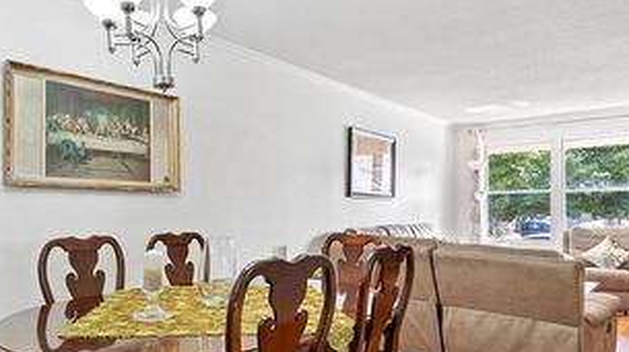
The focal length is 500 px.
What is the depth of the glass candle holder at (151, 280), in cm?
180.7
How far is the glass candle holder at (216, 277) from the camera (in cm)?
214.6
